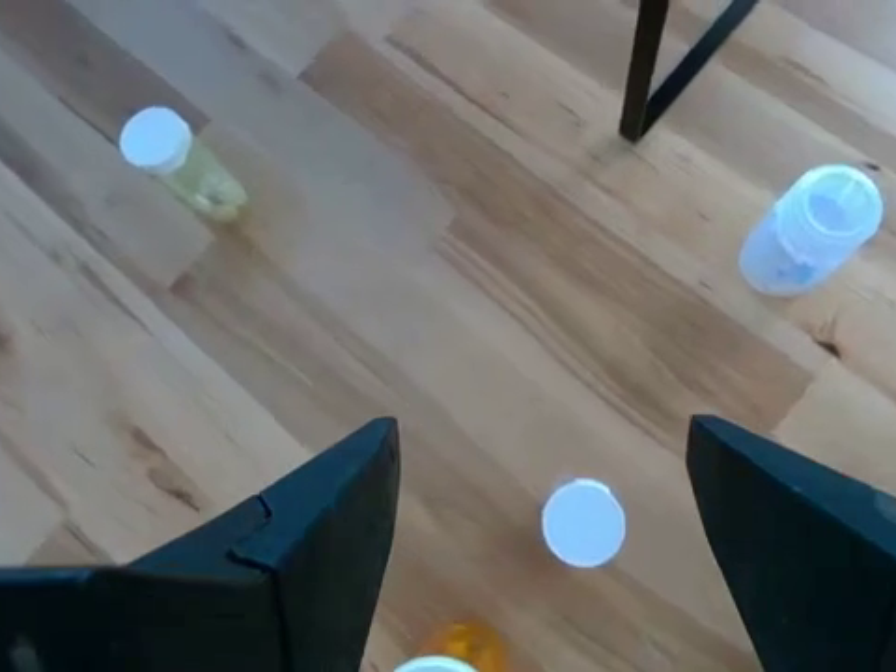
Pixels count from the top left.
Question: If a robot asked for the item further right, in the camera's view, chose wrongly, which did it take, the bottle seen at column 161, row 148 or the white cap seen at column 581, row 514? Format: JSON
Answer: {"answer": "the bottle"}

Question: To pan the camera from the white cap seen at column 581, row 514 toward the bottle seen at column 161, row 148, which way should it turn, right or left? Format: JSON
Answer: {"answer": "left"}

